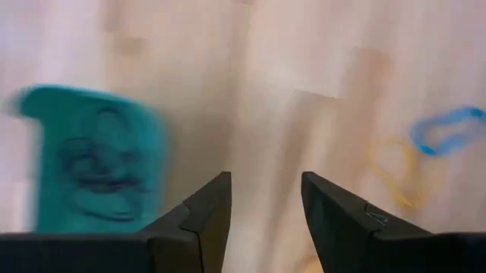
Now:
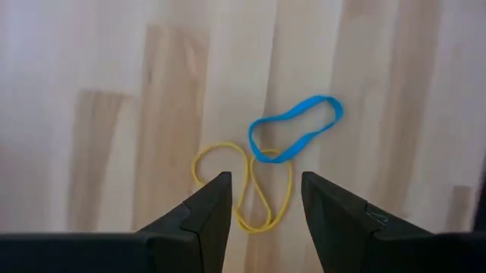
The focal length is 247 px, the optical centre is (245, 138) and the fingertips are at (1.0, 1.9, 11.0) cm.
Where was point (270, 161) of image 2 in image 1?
[434, 156]
